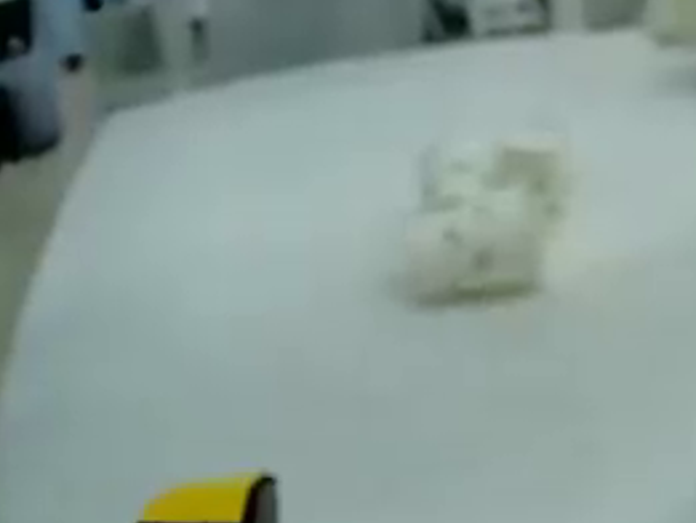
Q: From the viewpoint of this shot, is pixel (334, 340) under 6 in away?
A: No
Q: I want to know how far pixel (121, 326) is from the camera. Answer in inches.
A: 17.2
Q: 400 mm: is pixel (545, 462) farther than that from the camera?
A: No
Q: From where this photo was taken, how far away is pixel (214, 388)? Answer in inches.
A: 14.2
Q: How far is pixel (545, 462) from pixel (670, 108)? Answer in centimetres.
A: 63.7
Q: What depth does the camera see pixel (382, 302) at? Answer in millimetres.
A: 406
